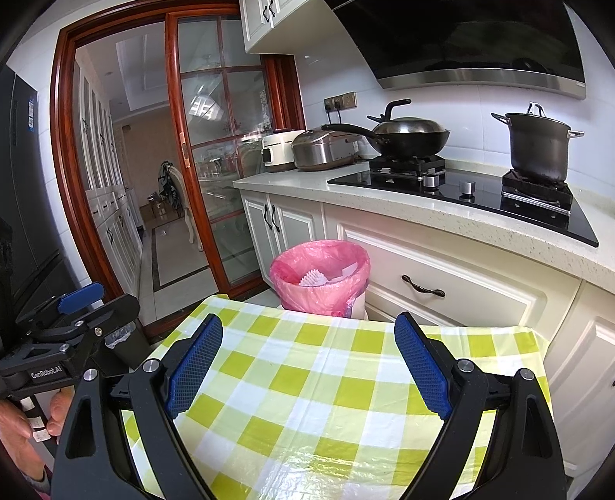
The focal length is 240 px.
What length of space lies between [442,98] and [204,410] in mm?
1252

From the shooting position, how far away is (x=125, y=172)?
146.55 inches

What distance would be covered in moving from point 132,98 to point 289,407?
486.4 centimetres

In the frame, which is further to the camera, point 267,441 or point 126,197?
point 126,197

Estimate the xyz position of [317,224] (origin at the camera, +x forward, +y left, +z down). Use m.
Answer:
(0.831, -0.036, -0.088)

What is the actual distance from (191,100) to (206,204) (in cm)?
69.4

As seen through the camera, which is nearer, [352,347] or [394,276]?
[352,347]

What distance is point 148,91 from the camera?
2953mm

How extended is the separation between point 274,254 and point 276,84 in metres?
1.180

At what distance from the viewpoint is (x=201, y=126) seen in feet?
4.072

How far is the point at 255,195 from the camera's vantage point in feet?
3.865

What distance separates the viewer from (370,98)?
1025 millimetres

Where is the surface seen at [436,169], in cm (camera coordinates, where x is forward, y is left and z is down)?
(68.9, -43.2, -27.2)

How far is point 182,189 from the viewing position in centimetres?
231.1

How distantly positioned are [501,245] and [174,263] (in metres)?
2.807

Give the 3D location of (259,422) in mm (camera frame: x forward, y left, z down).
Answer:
(292, 74, 264)

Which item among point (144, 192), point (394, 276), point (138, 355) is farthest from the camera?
point (144, 192)

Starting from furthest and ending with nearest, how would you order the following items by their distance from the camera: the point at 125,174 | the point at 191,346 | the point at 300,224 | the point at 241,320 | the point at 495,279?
the point at 125,174, the point at 300,224, the point at 241,320, the point at 495,279, the point at 191,346

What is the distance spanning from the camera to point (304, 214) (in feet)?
2.898

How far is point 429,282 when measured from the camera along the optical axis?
1.718 feet

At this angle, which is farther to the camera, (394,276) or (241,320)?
(394,276)

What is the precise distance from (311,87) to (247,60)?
0.512 meters

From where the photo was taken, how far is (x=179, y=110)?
107.5cm
